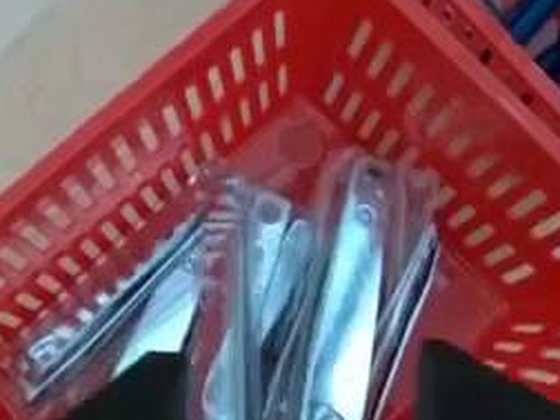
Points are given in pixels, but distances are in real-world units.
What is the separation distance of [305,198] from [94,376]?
0.077 meters

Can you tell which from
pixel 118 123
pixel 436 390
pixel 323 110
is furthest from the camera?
pixel 323 110

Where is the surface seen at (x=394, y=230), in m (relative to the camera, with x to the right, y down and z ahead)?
(0.029, 0.005, 0.186)

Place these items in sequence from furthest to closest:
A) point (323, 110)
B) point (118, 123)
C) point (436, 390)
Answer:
1. point (323, 110)
2. point (118, 123)
3. point (436, 390)

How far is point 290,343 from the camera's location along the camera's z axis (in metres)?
0.180

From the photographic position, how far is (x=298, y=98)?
21.2cm

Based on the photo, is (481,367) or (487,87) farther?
(487,87)

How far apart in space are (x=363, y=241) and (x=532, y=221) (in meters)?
0.041

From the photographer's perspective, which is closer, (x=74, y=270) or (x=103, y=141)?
(x=103, y=141)

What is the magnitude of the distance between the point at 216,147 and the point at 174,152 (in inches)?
0.71

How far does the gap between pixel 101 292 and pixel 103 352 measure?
0.054 ft

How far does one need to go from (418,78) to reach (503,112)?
23mm

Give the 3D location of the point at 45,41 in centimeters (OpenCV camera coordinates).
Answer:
(-7.2, -5.2, 21.9)

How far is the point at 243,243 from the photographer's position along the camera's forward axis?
186 mm

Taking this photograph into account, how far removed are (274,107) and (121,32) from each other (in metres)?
0.055

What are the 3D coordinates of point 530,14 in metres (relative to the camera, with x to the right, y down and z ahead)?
(0.072, -0.057, 0.216)

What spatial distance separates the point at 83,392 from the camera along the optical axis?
188 millimetres

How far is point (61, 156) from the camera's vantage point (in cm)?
15.8

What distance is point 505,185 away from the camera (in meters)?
0.178

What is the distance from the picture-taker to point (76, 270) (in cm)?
19.0

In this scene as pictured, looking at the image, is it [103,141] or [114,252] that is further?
[114,252]

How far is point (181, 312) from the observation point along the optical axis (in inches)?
7.36

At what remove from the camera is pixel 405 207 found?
19.1 cm
